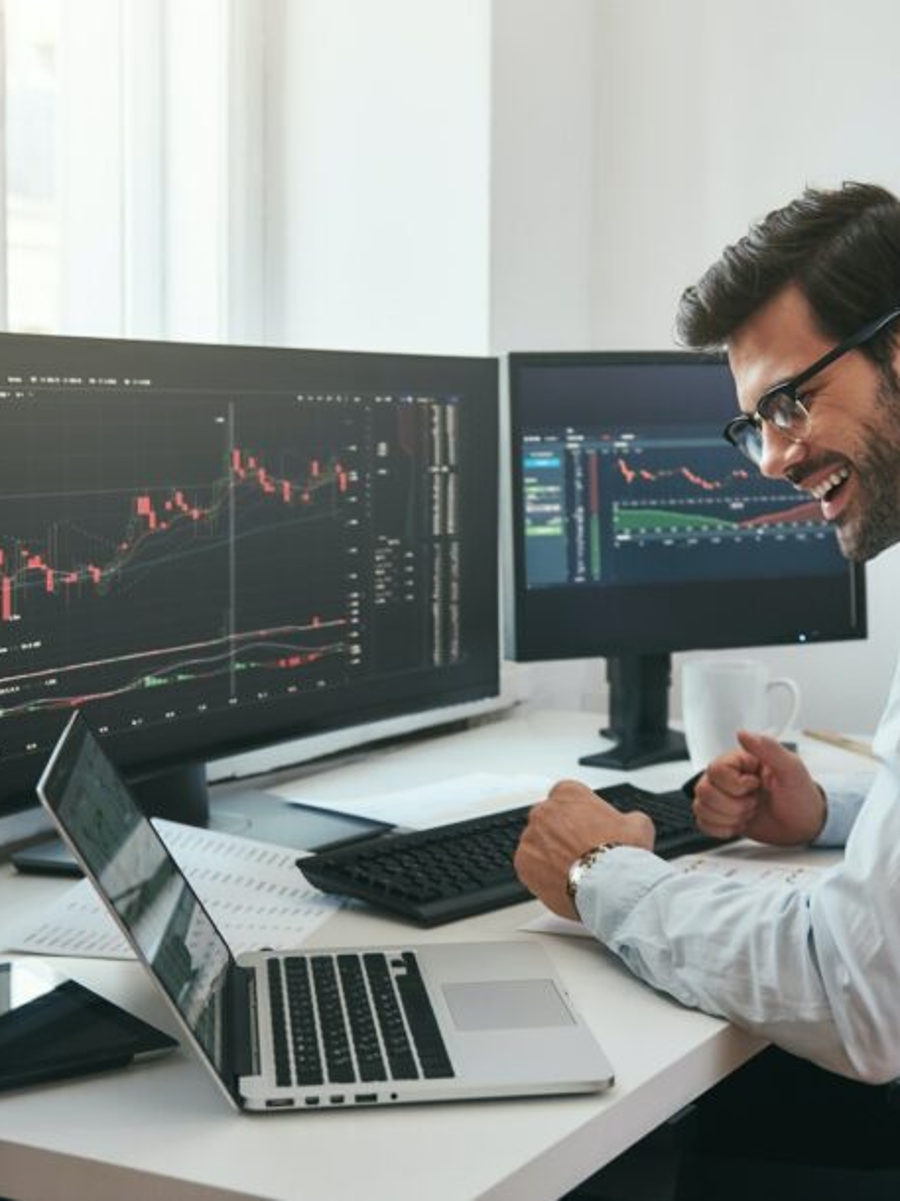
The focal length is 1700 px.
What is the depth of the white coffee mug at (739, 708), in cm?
196.0
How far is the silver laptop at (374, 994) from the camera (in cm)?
111.2
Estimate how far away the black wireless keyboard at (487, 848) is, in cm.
146.3
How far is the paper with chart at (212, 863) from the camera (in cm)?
142.0
